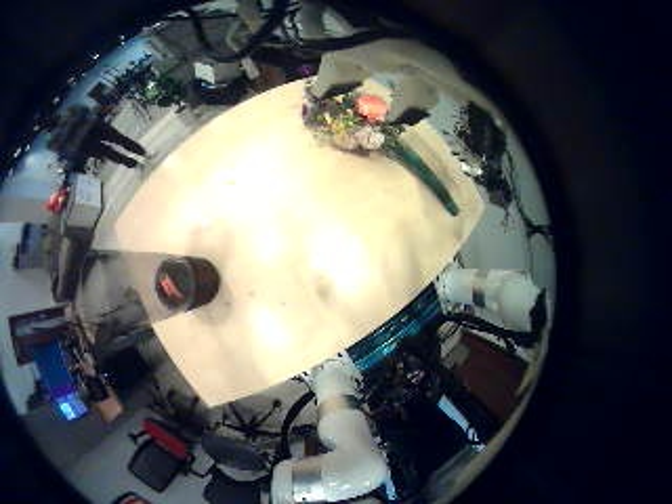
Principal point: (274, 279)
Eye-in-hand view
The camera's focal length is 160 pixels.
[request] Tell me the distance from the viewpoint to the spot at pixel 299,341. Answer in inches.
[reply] Depth: 13.4 in.
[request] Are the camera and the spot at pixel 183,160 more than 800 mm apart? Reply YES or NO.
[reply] NO.
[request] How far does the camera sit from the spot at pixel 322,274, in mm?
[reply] About 326 mm.
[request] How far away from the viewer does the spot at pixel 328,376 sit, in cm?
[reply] Looks like 33.1 cm.
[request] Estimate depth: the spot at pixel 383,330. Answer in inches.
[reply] Roughly 14.4 in from the viewpoint.
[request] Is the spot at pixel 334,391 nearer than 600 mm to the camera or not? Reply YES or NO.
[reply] YES.
